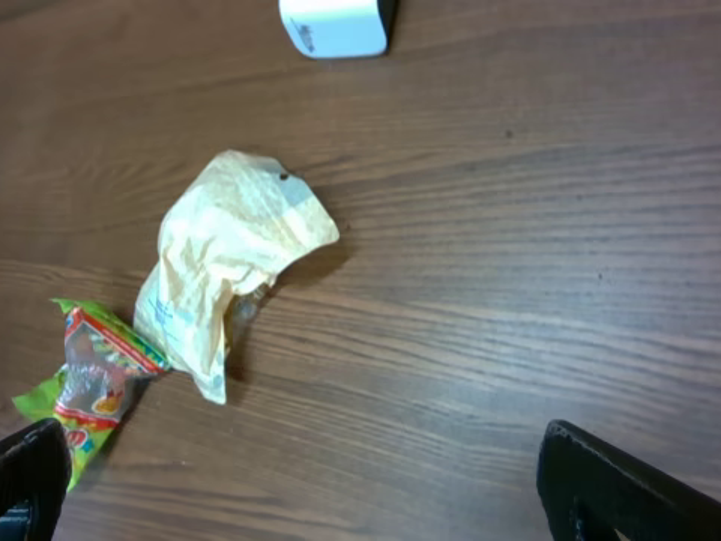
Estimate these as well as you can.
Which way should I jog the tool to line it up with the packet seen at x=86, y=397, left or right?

Left, no doubt.

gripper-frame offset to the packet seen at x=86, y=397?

Go 18.5 cm left, 20.1 cm down and 25.8 cm forward.

